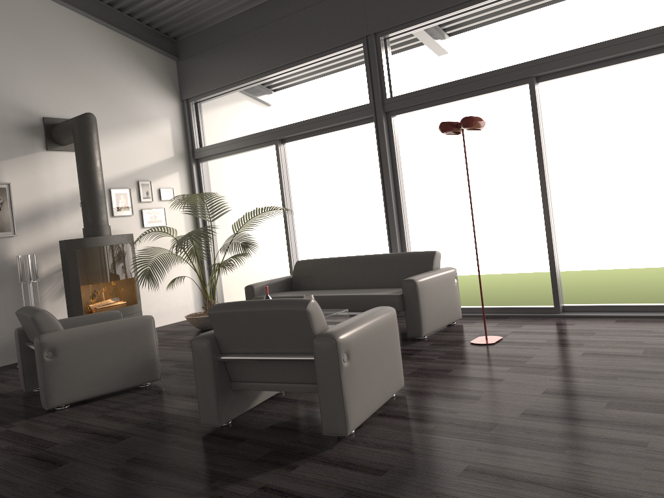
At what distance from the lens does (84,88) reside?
702 cm

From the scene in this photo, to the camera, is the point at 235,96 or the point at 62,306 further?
the point at 235,96

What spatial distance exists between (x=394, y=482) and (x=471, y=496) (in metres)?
0.33

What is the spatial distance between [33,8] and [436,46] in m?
4.87

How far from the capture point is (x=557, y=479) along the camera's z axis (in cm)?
222

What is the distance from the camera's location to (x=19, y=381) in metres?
5.15

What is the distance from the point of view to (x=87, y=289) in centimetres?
647

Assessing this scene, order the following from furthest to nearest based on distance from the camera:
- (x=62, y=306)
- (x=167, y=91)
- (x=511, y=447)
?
(x=167, y=91) > (x=62, y=306) > (x=511, y=447)

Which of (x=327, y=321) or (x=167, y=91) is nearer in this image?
(x=327, y=321)

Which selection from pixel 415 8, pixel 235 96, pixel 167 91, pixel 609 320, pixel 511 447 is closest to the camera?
pixel 511 447

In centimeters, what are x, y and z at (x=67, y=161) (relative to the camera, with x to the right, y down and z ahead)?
(-311, -77, 677)

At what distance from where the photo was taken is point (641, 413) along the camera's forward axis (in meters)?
2.77

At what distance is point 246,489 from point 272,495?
14 centimetres

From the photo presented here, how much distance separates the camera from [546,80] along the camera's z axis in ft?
17.4

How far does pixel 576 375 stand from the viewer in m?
3.48

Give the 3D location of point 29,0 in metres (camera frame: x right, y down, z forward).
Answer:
(-3.46, -2.59, 6.58)

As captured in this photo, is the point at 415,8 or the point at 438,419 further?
the point at 415,8

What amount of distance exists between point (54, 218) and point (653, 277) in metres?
7.10

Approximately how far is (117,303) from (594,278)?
587cm

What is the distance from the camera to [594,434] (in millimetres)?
2596

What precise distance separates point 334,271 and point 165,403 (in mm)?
2657

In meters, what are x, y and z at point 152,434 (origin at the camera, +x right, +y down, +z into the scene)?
(-1.03, 1.19, 3.30)

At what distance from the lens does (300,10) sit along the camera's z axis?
676cm
